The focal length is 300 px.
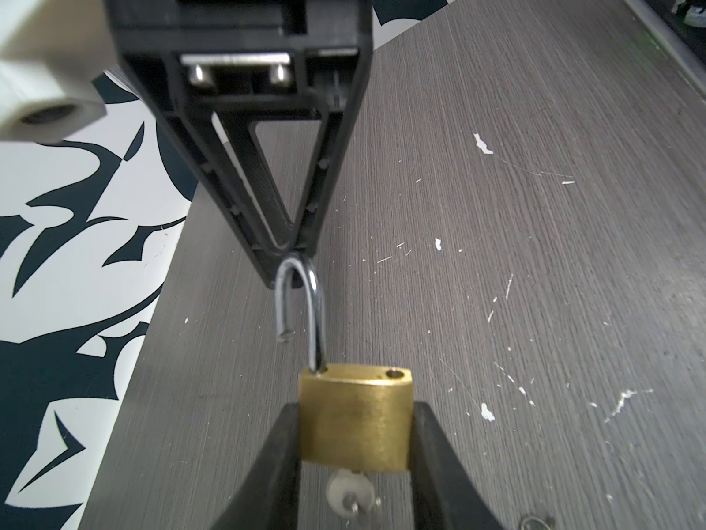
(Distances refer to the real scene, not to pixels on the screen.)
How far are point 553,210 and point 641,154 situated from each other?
0.234 feet

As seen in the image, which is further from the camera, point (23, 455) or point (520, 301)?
point (23, 455)

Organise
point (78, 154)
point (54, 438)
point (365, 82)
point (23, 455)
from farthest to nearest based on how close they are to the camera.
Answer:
point (78, 154)
point (54, 438)
point (23, 455)
point (365, 82)

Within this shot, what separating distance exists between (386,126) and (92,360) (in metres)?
0.56

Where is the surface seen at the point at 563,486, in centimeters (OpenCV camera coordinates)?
(12.5, 12.3, 18.1)

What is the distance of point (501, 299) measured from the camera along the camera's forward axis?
0.24 metres

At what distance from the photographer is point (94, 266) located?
0.50m

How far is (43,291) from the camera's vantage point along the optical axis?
0.44 metres

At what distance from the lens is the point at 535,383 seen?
0.676 feet

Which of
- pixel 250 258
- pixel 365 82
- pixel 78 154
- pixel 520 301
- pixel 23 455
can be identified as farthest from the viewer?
pixel 78 154

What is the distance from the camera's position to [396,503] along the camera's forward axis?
0.726 feet

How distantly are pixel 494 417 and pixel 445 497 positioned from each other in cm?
17.8

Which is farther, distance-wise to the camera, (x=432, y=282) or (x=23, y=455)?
(x=23, y=455)

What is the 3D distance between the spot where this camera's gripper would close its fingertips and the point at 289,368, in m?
0.24

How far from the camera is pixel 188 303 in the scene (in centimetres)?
47.4

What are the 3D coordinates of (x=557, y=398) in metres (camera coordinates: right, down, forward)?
(0.135, 0.081, 0.197)

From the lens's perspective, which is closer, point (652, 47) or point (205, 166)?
point (205, 166)

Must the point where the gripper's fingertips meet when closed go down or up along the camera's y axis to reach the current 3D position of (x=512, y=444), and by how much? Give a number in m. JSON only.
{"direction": "down", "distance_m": 0.064}

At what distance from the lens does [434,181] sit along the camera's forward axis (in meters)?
0.32

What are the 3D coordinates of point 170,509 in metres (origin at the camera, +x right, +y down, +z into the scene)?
(-0.195, 0.243, 0.328)

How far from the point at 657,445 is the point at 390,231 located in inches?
9.32

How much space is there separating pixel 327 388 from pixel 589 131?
30.3 cm

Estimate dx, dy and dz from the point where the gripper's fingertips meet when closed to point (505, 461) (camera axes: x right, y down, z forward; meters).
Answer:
(0.100, 0.073, 0.103)

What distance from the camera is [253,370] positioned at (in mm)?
345

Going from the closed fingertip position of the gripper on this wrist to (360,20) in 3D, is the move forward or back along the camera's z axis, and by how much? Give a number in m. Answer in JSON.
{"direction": "back", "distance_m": 0.021}

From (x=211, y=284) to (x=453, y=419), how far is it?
38.6cm

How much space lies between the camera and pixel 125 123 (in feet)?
1.93
